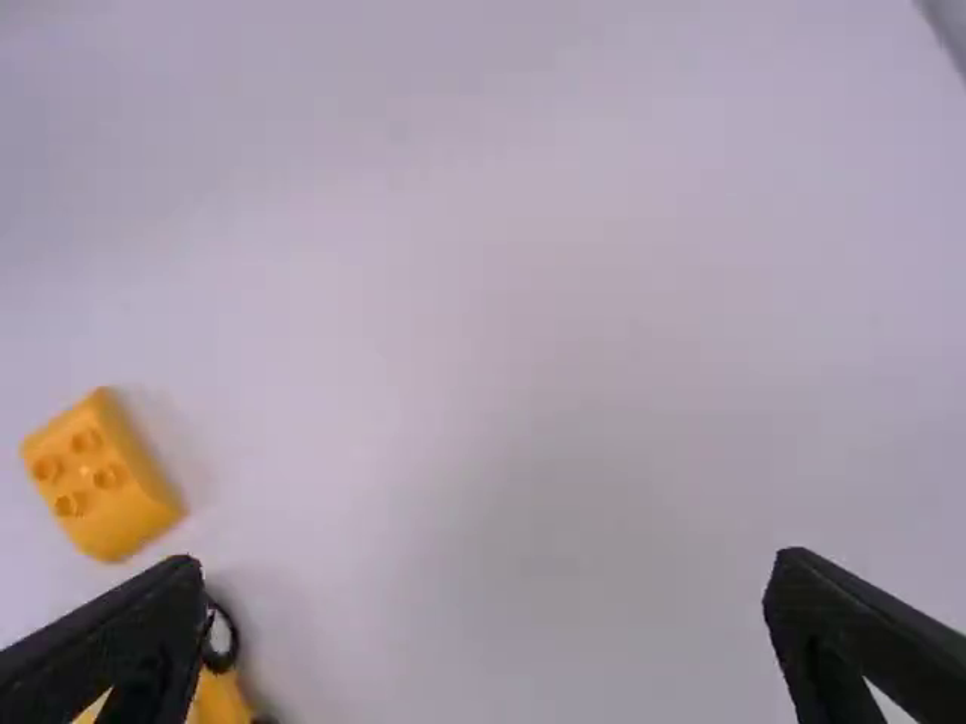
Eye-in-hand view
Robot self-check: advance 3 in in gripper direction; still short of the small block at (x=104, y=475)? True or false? true
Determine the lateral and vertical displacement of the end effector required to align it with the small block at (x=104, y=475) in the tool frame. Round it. 6 in left, then 2 in down
